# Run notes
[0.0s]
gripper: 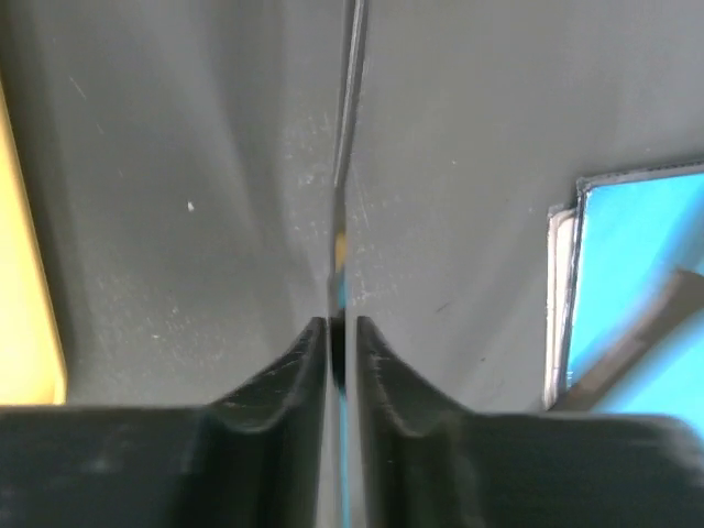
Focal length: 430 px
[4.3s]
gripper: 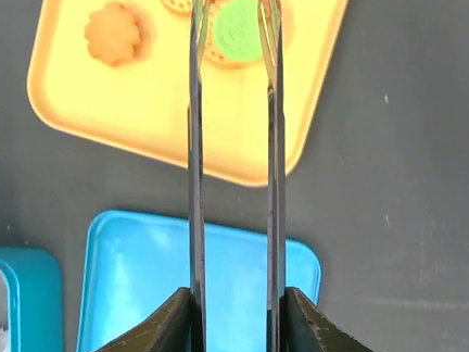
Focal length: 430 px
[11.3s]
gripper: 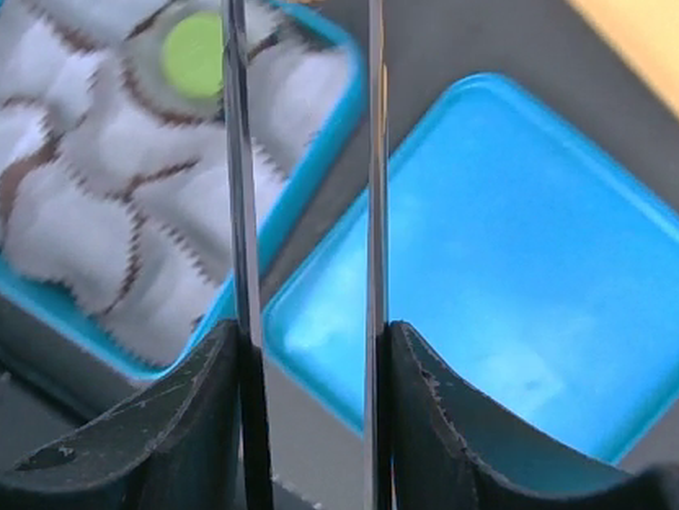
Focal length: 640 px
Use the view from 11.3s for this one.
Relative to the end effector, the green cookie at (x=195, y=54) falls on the left.
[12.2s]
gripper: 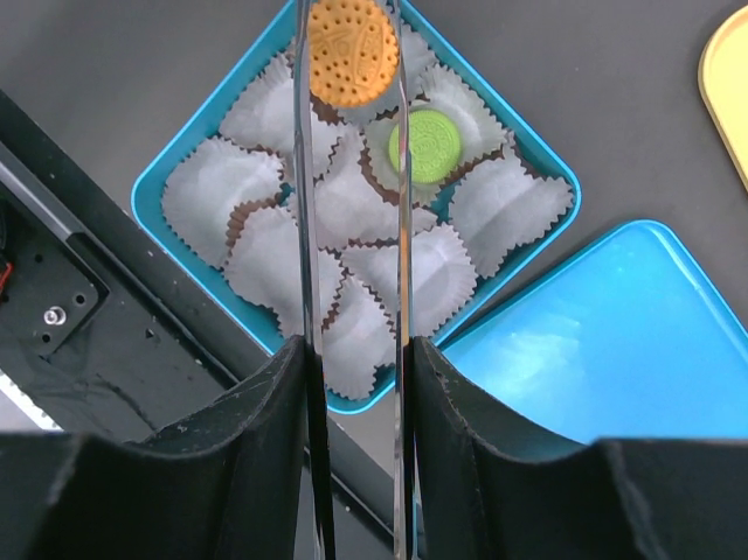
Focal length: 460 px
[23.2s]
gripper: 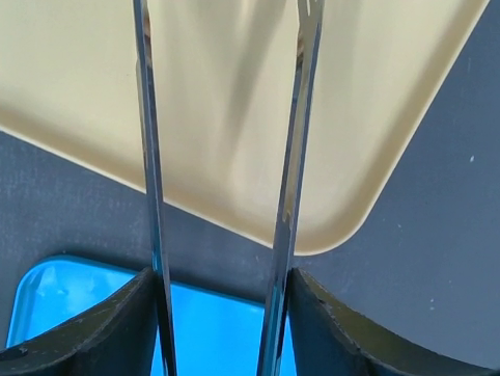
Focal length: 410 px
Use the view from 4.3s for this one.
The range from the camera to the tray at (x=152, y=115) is 32.4 cm.
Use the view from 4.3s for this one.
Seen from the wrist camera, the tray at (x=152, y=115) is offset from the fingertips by 7.0 cm left.
